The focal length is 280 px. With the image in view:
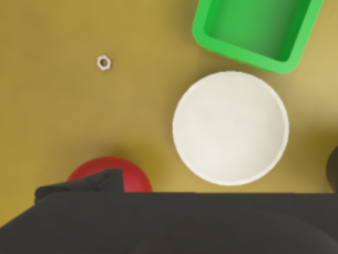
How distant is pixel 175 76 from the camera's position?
0.764 ft

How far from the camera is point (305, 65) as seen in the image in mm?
208

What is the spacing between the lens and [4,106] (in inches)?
10.64

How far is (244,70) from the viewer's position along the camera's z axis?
219 mm

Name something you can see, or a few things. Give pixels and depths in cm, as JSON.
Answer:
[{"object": "tray", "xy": [263, 5], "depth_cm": 20.5}, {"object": "nut", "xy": [101, 62], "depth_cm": 24.2}, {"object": "bowl", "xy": [230, 128], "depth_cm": 22.6}]

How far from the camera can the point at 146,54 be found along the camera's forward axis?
235 mm

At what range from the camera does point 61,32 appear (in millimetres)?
246

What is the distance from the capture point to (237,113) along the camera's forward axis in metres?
0.223

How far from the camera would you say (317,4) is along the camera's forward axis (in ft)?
0.524
